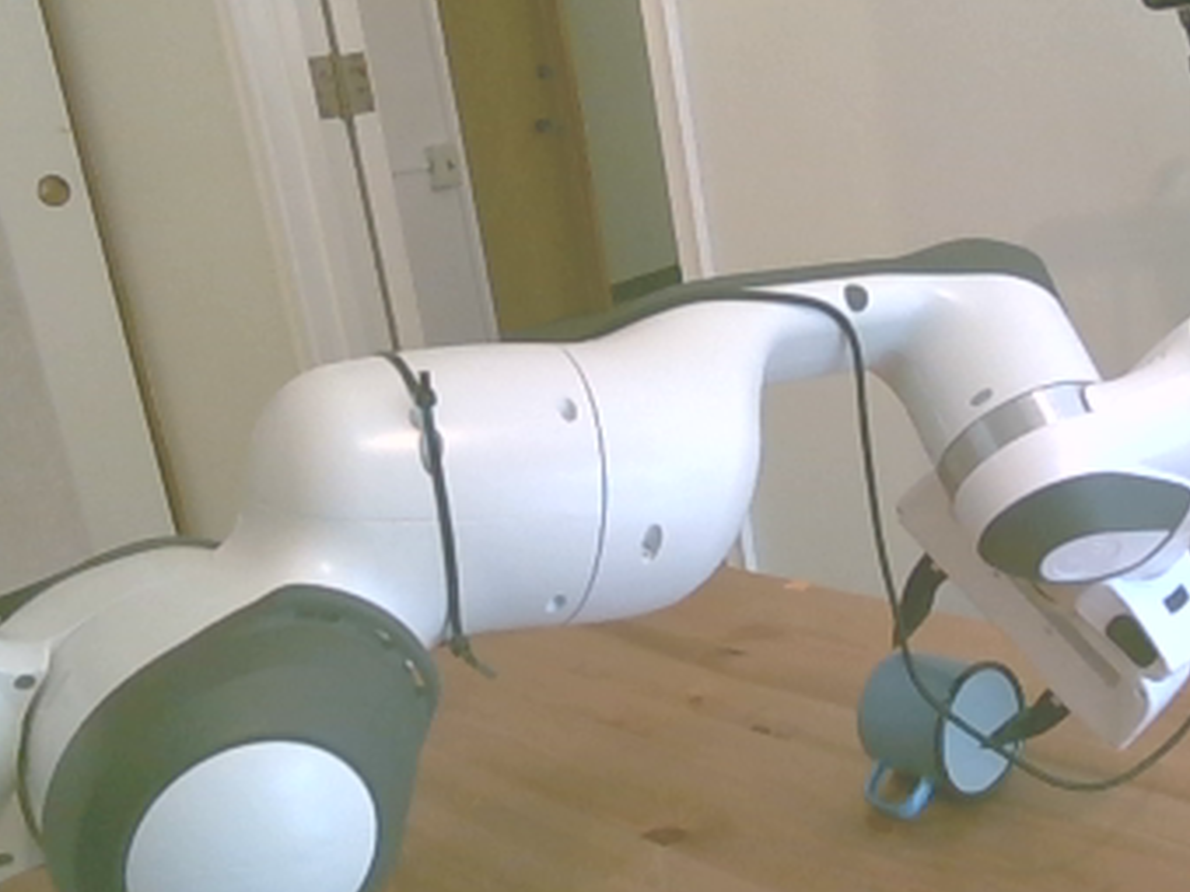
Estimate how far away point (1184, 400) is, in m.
0.636
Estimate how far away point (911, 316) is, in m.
0.667
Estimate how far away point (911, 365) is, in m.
0.677
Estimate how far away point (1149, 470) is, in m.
0.633
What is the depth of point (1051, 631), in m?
0.795
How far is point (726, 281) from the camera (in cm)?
60.0
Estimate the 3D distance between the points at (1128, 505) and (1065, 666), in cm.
20.3
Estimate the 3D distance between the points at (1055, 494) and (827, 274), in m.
0.144
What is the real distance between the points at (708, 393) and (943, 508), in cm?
34.0
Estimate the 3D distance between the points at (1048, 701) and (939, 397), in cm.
26.1
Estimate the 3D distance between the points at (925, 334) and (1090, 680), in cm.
24.9
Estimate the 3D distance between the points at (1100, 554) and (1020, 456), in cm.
6.4
